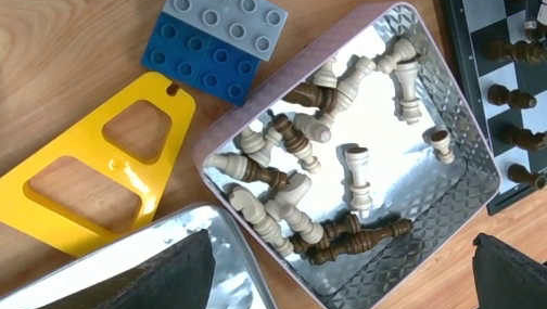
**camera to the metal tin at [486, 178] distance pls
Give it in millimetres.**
360

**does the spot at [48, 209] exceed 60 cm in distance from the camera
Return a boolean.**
False

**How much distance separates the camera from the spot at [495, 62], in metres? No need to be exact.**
0.35

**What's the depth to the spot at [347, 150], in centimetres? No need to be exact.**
36

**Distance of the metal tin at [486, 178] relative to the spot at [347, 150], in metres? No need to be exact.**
0.12

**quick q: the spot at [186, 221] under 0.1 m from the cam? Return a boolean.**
False

